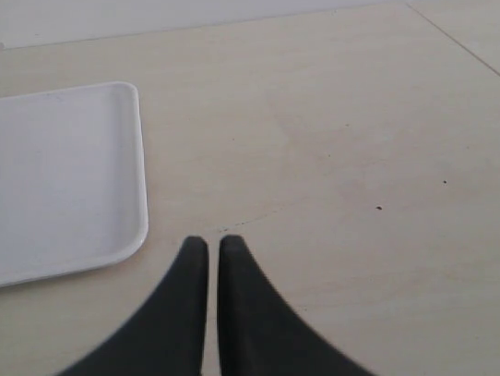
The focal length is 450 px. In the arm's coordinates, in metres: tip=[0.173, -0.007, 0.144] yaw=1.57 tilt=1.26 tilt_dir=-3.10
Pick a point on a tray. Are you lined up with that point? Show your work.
Tray: at (34, 185)
Where the gripper would land, going straight down: below the picture
Offset right in the picture ≈ -0.175 m
Offset up in the picture ≈ 0.217 m
Picture right, in the arm's axes = (cos(yaw), sin(yaw)) = (cos(1.57), sin(1.57)) = (0.001, 1.000)
Picture up, in the arm's axes = (-sin(yaw), cos(yaw)) = (-1.000, 0.001)
Move = offset right × picture right + offset up × picture up = -0.175 × (0.001, 1.000) + 0.217 × (-1.000, 0.001) = (-0.217, -0.175) m
Goal = tip + move = (0.173, -0.007) + (-0.217, -0.175) = (-0.044, -0.182) m
Length of the move = √((-0.217)² + (-0.175)²) = 0.279 m
Lined up (within 0.02 m)? 0.279 ≥ 0.02, so no
